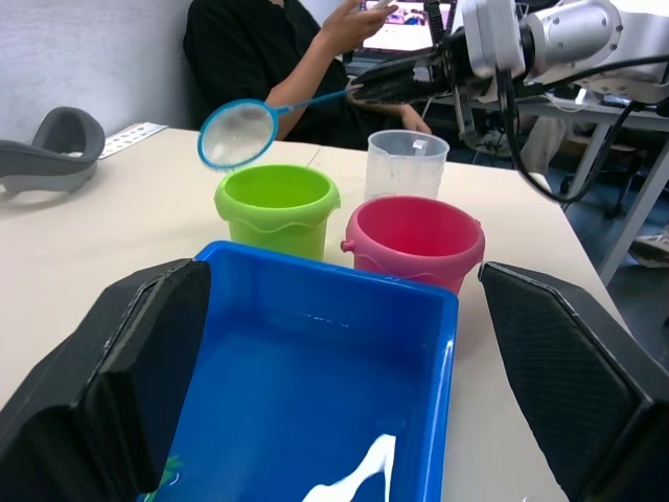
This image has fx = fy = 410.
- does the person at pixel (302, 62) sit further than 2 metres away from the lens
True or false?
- false
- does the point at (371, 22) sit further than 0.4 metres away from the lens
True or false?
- true
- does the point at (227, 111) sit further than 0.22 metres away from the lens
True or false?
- true
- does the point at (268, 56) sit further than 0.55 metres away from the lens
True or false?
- true
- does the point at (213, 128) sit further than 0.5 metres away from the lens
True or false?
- false
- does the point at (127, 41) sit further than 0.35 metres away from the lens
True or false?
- true
